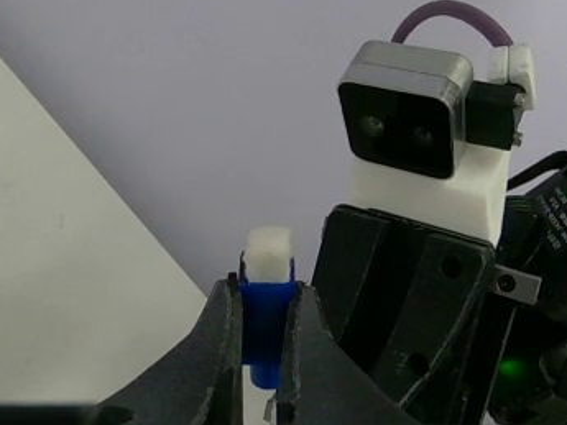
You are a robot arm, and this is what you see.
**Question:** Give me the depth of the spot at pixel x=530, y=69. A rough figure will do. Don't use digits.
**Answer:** Two hundred twenty-five millimetres.

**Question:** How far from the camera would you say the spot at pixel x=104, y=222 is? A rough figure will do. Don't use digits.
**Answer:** Seven hundred thirty millimetres.

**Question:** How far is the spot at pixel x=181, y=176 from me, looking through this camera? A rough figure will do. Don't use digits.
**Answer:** Eight hundred eight millimetres.

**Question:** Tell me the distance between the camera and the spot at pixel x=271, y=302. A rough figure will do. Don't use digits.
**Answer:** One hundred twenty-nine millimetres.

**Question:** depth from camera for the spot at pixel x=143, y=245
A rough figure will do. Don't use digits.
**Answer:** Seven hundred sixty-four millimetres.

